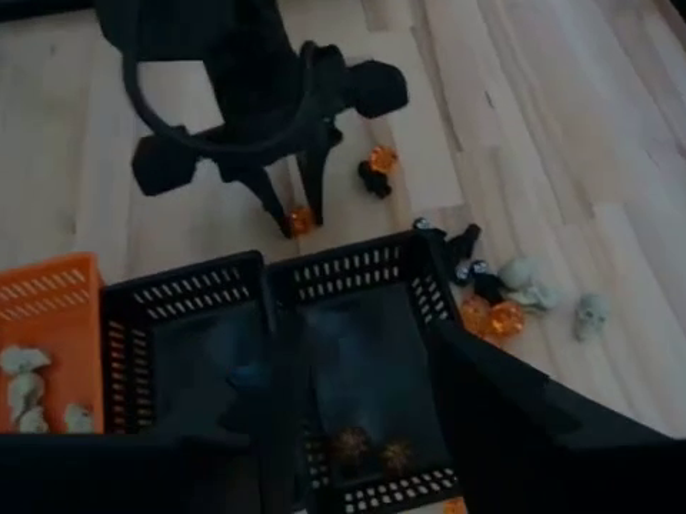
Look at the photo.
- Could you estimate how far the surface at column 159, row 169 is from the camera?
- Roughly 28.4 cm.
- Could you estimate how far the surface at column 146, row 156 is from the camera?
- Roughly 28.2 cm.
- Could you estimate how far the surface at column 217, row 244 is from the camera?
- Roughly 36.5 cm.
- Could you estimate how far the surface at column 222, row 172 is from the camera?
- Roughly 30.2 cm.
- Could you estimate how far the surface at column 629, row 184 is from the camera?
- Roughly 38.3 cm.
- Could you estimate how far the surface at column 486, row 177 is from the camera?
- Roughly 38.7 cm.
